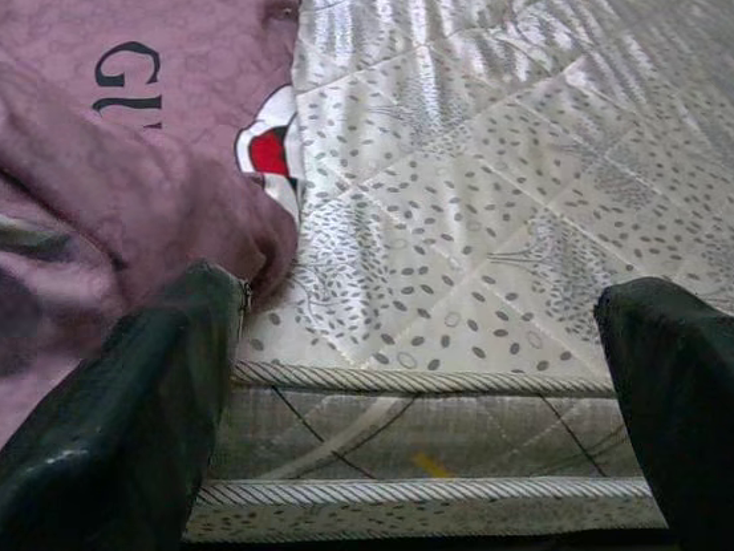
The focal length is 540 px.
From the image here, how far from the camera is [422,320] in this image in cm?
30.8

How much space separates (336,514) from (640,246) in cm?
27.8

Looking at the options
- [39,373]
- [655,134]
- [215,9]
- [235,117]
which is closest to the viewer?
[39,373]

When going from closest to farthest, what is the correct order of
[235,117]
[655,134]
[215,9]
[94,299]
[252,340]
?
[94,299] < [252,340] < [235,117] < [215,9] < [655,134]

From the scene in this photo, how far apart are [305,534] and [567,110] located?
0.410 meters

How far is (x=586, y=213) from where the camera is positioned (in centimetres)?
39.6

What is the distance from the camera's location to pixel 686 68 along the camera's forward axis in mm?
599

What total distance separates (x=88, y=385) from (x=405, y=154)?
35.3 centimetres

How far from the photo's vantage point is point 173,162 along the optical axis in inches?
7.80

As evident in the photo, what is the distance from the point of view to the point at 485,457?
0.302 m

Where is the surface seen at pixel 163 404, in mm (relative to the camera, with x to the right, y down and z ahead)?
(-25, 16, 67)

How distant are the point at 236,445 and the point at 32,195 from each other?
16.1 cm

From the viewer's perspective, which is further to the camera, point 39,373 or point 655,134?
point 655,134

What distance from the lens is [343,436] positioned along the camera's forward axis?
0.279 m

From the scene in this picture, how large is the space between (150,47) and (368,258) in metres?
0.211

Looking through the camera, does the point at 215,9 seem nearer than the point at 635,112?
Yes

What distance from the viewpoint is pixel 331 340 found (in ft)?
0.943

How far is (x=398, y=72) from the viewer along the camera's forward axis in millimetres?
463

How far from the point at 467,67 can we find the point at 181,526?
490mm

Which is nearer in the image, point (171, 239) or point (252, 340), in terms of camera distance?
point (171, 239)

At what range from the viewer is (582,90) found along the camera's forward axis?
0.513 m

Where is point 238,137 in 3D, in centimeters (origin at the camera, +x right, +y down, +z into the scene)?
(-8.0, -8.6, 34.1)

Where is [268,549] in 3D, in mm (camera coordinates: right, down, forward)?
(-72, 201, 405)
